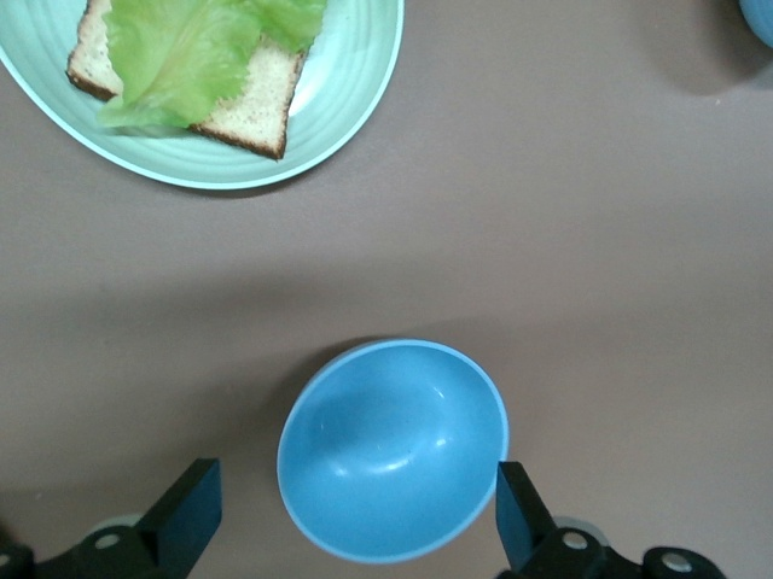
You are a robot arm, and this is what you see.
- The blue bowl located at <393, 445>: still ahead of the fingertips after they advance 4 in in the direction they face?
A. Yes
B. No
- A. Yes
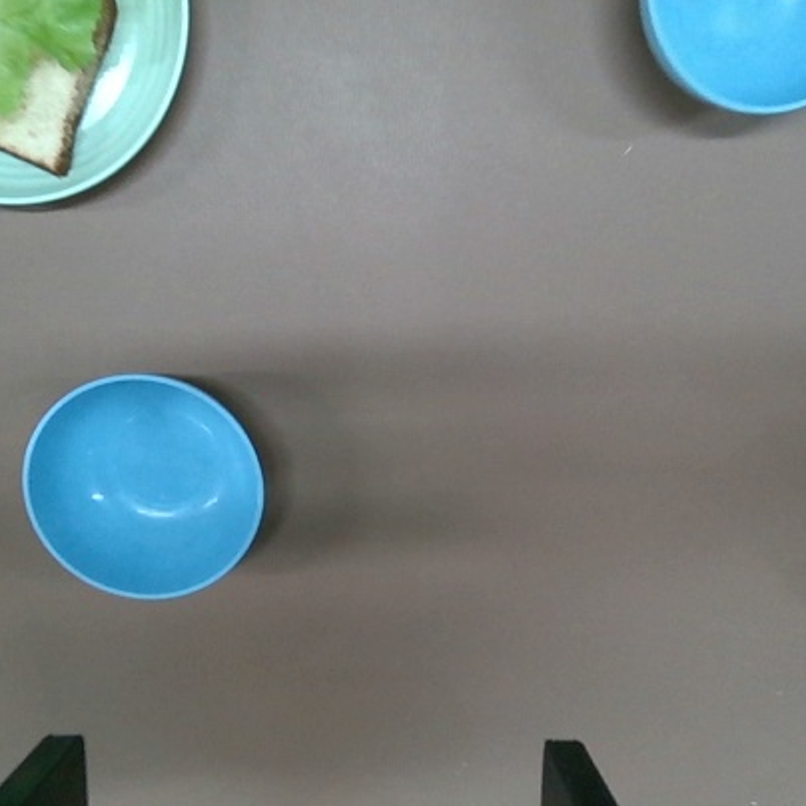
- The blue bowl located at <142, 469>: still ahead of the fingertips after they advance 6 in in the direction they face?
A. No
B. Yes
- B. Yes
